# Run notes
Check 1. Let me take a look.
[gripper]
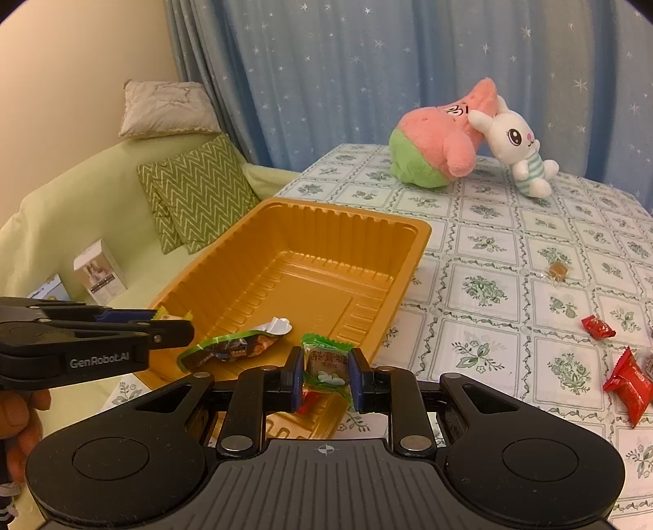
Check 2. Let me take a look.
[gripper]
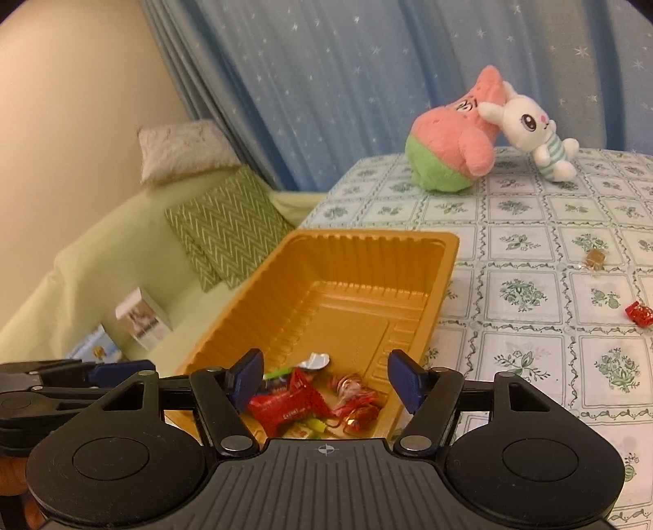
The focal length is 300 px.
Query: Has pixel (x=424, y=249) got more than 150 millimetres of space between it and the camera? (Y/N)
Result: Y.
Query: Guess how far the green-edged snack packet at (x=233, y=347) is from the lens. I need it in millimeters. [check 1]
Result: 267
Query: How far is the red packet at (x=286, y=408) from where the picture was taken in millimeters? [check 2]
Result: 243
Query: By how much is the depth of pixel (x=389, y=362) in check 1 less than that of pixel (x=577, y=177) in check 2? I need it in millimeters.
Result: 115
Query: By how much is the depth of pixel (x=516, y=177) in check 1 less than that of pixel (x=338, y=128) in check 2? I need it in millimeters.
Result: 558
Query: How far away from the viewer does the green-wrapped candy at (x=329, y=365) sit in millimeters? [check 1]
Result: 136
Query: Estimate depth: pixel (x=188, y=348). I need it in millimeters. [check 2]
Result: 943
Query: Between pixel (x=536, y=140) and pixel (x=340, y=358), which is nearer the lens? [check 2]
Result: pixel (x=340, y=358)
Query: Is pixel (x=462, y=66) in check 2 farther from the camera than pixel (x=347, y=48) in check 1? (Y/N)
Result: N.
